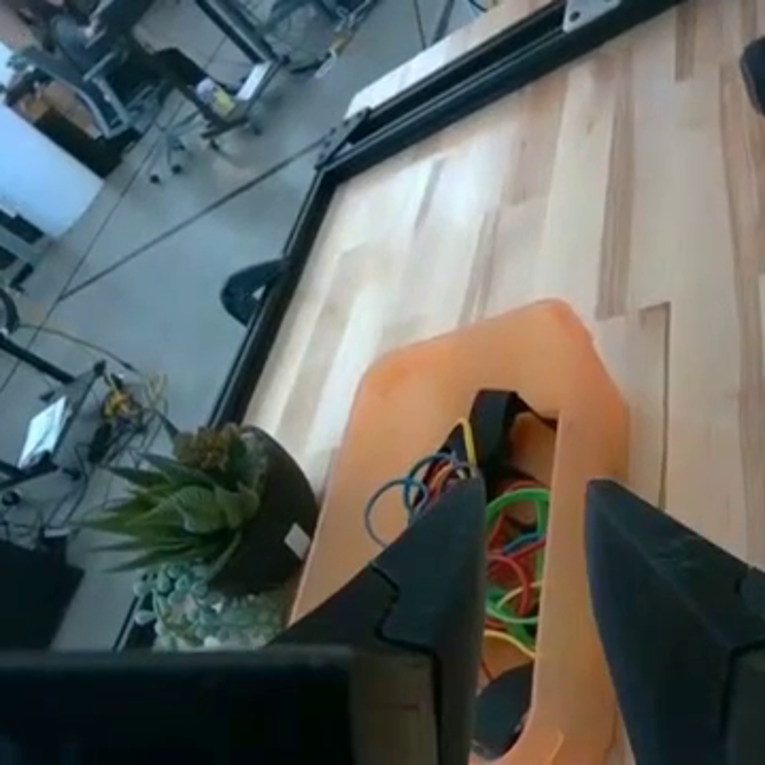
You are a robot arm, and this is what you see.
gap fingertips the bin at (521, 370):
22 centimeters
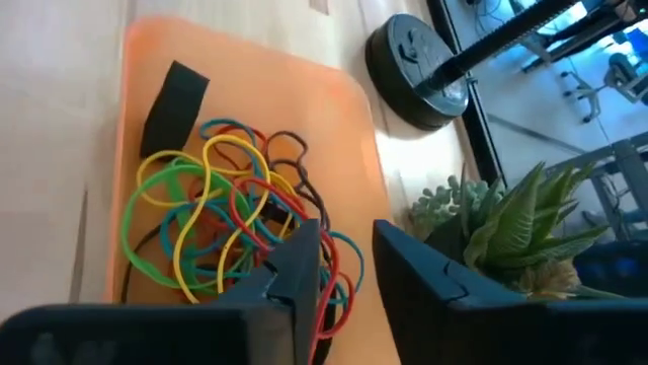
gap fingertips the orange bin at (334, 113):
12 centimeters
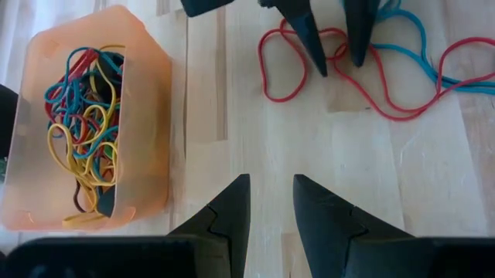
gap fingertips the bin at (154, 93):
17 centimeters
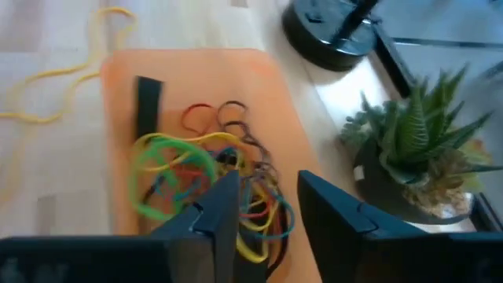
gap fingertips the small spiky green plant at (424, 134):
13 centimeters
